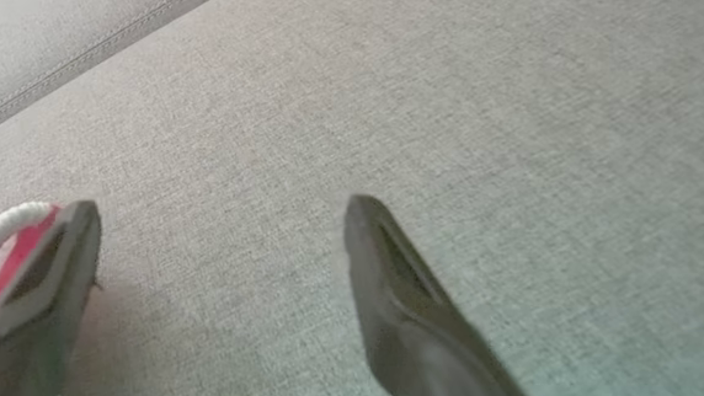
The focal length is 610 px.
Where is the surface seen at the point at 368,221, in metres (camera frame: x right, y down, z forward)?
(0.002, 0.004, 0.100)

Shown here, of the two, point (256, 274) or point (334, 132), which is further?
point (334, 132)

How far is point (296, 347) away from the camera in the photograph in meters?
0.157

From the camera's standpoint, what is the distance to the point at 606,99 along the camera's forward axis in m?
0.187

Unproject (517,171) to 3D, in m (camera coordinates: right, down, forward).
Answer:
(0.043, -0.007, 0.178)

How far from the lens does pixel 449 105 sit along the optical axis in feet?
0.670

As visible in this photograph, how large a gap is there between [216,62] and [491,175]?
0.507ft

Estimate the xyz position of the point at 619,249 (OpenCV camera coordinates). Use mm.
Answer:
(59, 11, 154)

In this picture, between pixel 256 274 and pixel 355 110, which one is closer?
pixel 256 274

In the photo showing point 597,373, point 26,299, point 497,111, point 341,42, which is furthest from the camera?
point 341,42

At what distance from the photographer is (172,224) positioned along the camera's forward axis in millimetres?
201

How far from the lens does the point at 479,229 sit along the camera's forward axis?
0.549 feet

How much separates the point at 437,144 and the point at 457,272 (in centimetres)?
4.7

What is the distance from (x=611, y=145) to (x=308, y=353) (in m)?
0.096

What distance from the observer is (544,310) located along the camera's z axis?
0.487 ft

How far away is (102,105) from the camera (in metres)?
0.295

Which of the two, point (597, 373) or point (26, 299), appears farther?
point (597, 373)

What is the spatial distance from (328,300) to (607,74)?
106mm

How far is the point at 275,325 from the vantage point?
0.163 m

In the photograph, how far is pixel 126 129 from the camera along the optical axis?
10.27 inches

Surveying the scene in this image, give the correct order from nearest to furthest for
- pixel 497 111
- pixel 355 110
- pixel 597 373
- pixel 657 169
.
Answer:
pixel 597 373, pixel 657 169, pixel 497 111, pixel 355 110

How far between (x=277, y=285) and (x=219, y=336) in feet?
0.070

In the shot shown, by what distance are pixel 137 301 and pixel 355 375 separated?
0.243ft
